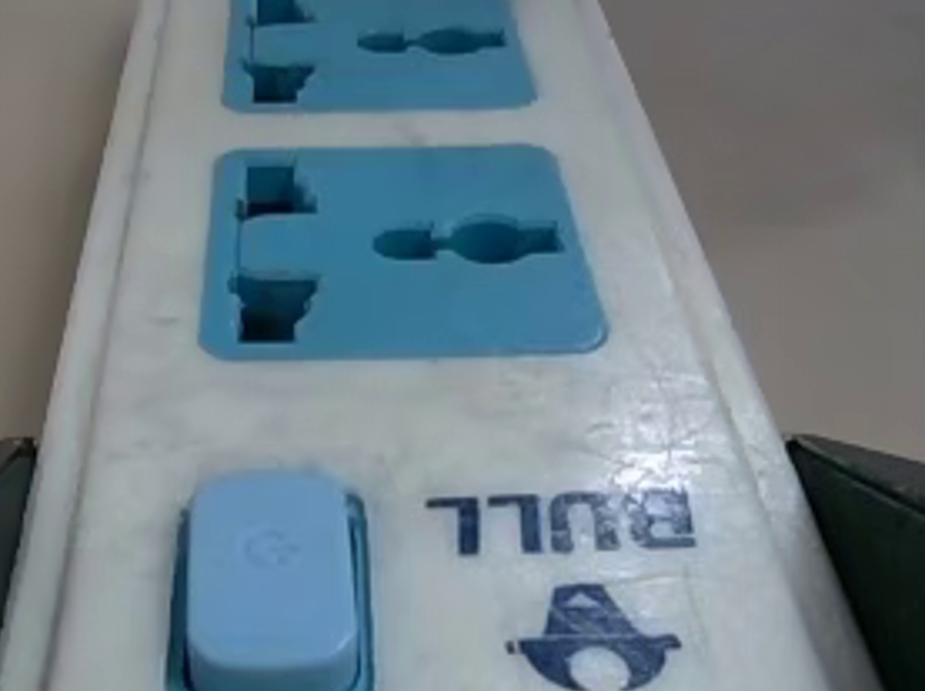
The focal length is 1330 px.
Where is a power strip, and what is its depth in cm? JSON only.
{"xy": [425, 418], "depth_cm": 10.0}
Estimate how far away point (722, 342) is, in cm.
10.7
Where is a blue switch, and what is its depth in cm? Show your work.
Pixel: (268, 589)
Edges: (175, 594), (368, 594)
Apparent size = 368 - 175 = 193 px
Physical size ≈ 1.2 cm
Distance from the camera = focal length × physical size / apparent size = 1330 × 1.2 / 193 = 8.3 cm
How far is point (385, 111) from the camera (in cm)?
13.9
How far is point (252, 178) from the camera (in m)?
0.130
